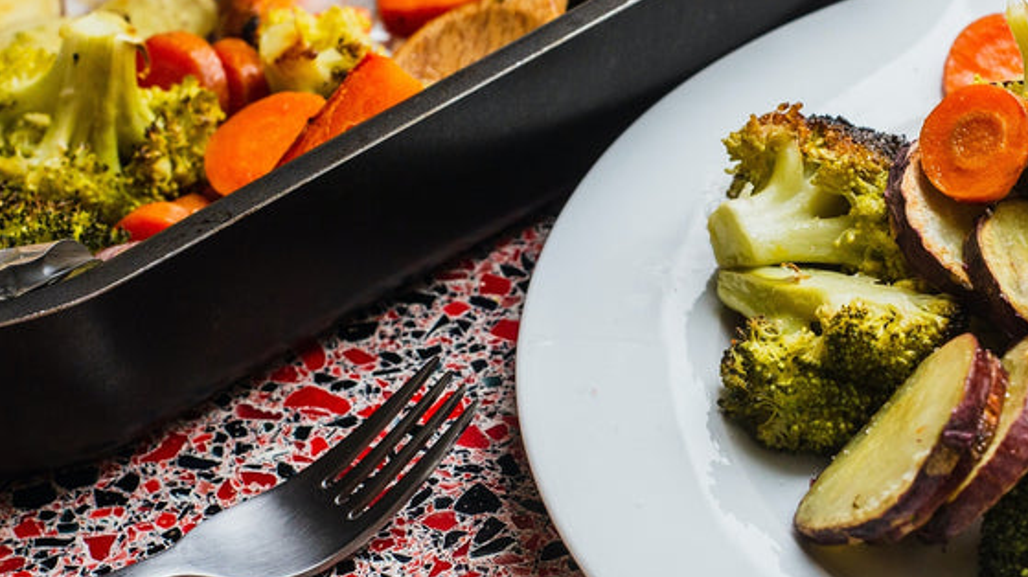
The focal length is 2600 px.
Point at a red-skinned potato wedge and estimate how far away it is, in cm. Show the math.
Pixel: (907, 451)
Edge pixels: (821, 543), (995, 355)
Apparent size = sqrt((995 - 821)^2 + (543 - 355)^2) = 256 px
Physical size: about 4.8 cm
Depth = focal length * physical size / apparent size = 2600 * 4.8 / 256 = 48.8 cm
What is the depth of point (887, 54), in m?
0.611
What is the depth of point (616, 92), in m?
0.594
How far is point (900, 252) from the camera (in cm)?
54.0
